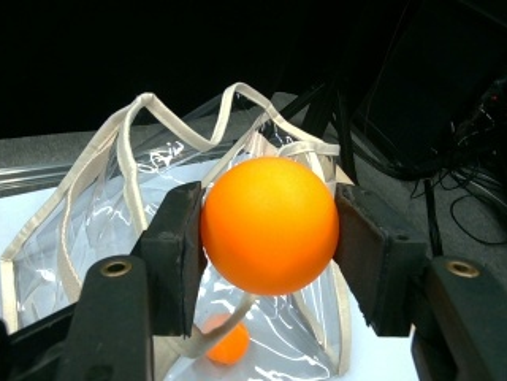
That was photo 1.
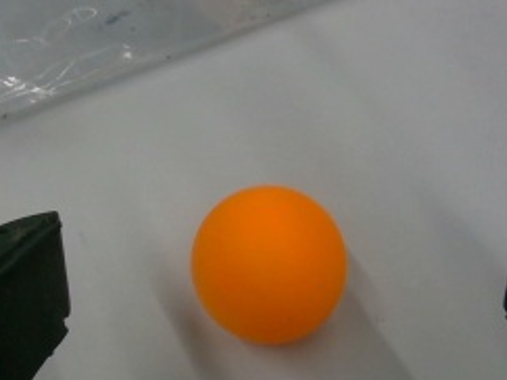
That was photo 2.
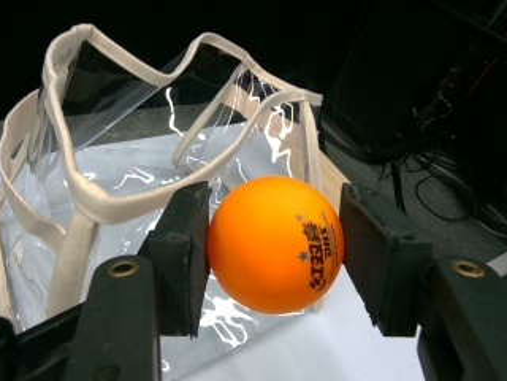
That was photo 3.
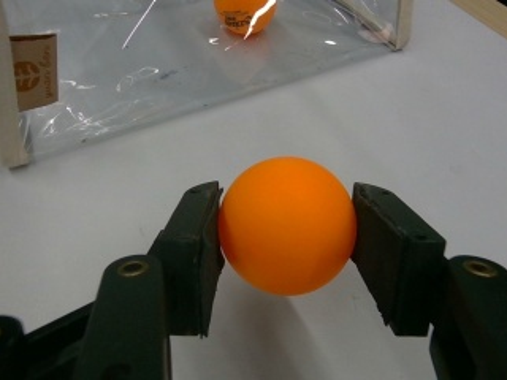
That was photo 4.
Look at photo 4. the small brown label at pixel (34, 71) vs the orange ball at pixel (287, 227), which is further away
the small brown label

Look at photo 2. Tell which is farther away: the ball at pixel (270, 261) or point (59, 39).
point (59, 39)

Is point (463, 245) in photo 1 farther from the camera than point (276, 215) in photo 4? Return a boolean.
true

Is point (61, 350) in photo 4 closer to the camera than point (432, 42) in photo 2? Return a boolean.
true

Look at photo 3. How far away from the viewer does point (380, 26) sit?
53.2 inches

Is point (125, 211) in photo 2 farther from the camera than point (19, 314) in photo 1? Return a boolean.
false

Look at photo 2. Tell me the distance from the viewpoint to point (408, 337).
5.0 inches

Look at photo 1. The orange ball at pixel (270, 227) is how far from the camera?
3.3 inches

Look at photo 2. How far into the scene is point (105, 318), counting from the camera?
5.0 inches

